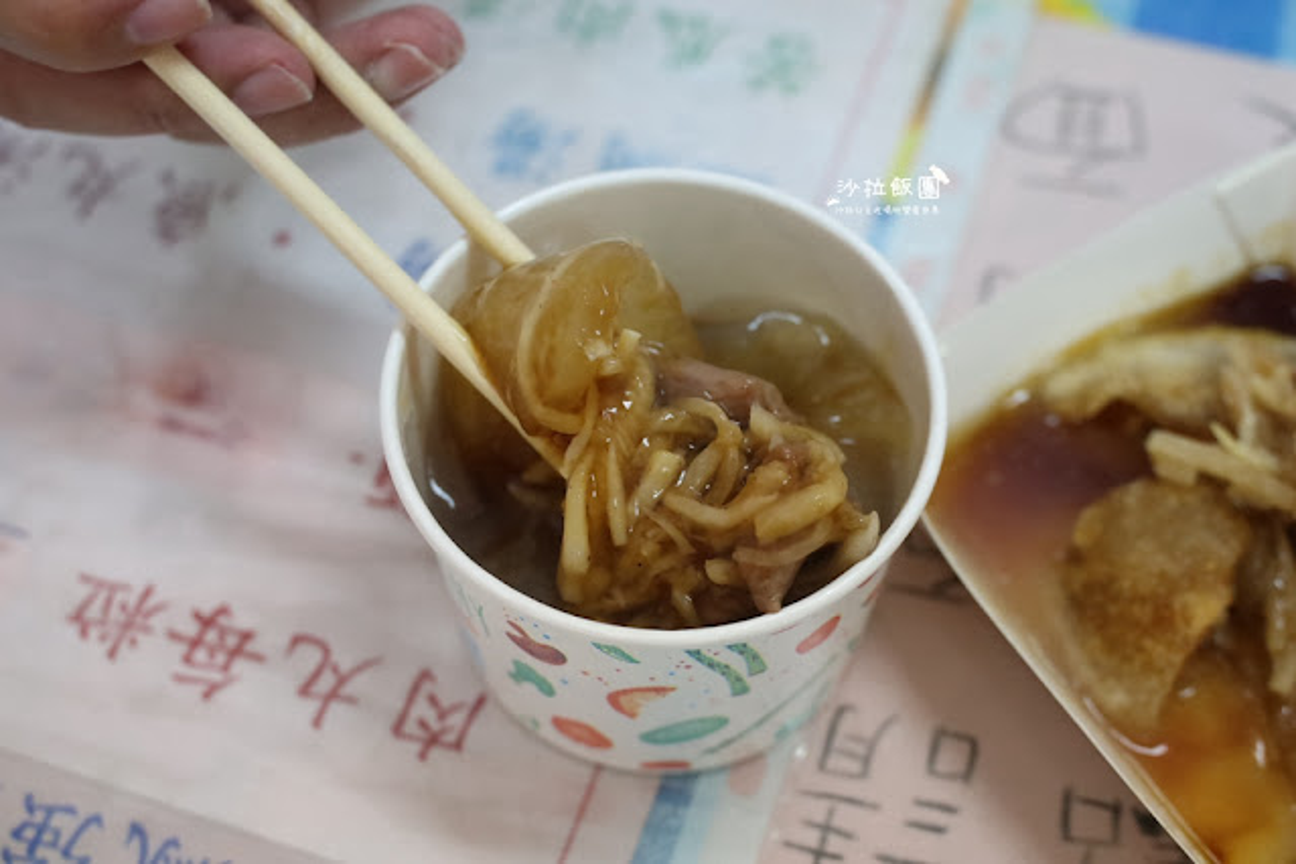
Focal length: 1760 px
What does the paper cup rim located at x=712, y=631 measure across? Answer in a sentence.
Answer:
A gripper closing on the paper cup rim located at x=712, y=631 needs an opening of about 91 mm.
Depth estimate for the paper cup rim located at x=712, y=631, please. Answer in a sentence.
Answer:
The z-distance from the camera to the paper cup rim located at x=712, y=631 is 276 mm.
